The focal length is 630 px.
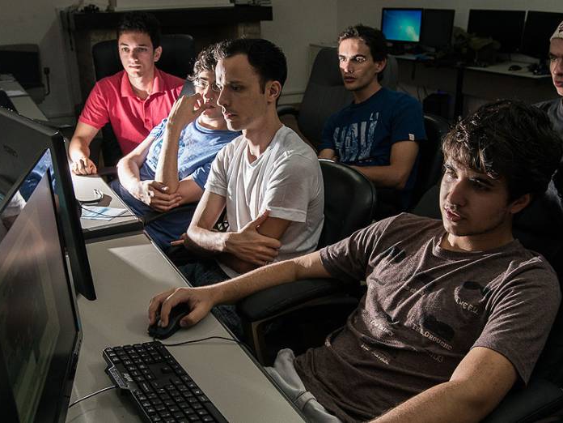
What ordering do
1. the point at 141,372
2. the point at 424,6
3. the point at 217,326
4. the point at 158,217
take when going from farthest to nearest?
the point at 424,6 → the point at 158,217 → the point at 217,326 → the point at 141,372

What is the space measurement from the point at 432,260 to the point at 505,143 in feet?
1.03

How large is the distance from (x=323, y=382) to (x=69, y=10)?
197 inches

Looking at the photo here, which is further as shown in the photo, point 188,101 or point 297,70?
point 297,70

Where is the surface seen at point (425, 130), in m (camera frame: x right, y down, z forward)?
(0.62, -0.35, 2.69)

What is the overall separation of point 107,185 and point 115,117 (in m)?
0.84

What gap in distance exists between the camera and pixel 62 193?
1354 mm

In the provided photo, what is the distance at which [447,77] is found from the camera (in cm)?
587

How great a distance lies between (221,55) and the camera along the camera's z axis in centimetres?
209

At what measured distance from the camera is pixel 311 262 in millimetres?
1672

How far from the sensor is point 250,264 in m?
1.88

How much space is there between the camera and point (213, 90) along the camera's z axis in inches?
97.5

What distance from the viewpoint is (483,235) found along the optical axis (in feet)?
4.58

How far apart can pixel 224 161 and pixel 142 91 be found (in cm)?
121

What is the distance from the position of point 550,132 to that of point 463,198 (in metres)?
0.24

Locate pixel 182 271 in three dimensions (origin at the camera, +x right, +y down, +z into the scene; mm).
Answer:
(-321, 193, 2065)

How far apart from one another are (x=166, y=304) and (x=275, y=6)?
5.59 meters

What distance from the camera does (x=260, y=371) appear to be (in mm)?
1254

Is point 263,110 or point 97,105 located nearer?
point 263,110

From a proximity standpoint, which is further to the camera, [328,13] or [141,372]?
[328,13]

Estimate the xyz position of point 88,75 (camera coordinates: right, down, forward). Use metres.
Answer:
(-1.71, -1.20, 5.69)

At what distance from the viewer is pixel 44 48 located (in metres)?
5.69

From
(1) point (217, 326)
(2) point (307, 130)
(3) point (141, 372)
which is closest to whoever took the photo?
(3) point (141, 372)
